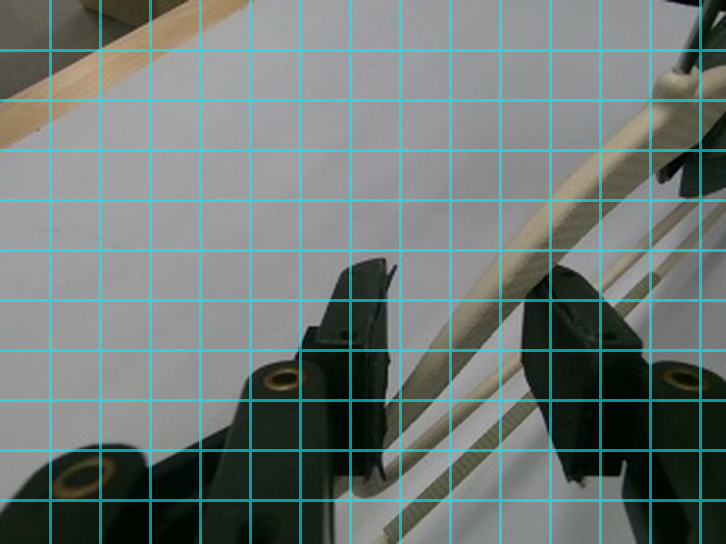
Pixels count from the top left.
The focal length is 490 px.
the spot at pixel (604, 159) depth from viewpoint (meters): 0.100
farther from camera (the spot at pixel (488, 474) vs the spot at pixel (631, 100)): spot at pixel (631, 100)
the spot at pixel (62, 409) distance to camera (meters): 0.230
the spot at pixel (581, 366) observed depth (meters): 0.074
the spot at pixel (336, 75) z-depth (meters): 0.372
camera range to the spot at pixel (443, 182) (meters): 0.295
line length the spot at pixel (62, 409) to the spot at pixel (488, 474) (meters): 0.188
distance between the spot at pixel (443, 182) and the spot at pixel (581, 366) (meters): 0.231
